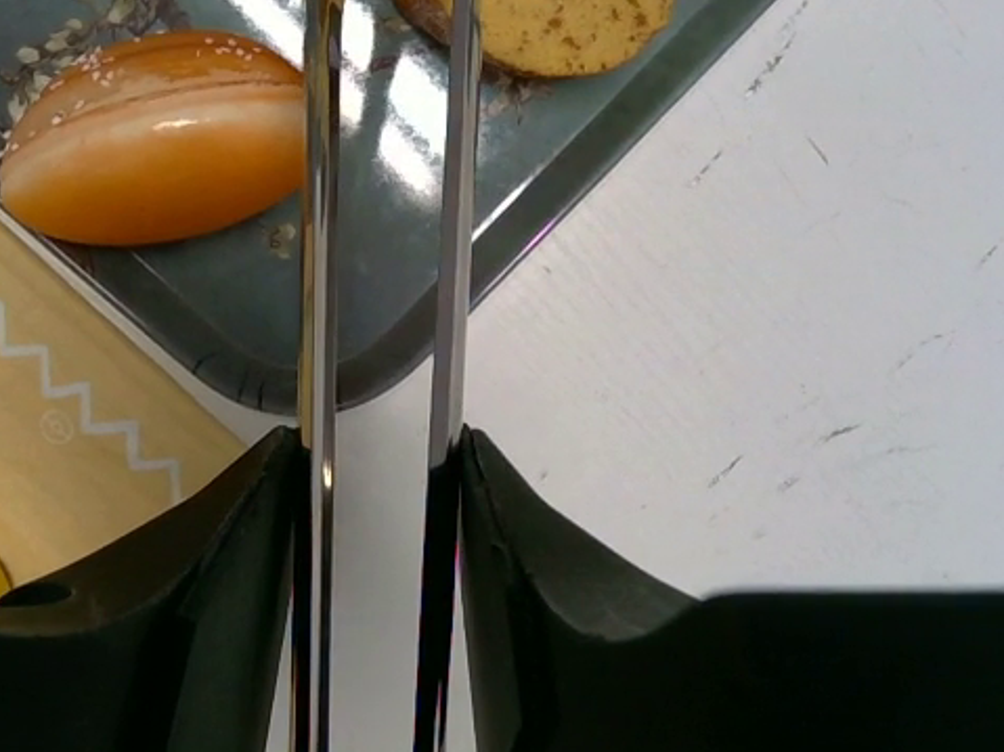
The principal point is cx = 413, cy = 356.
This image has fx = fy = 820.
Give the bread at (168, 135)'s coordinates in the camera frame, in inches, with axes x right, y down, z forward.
-2.2, -2.0, 7.4
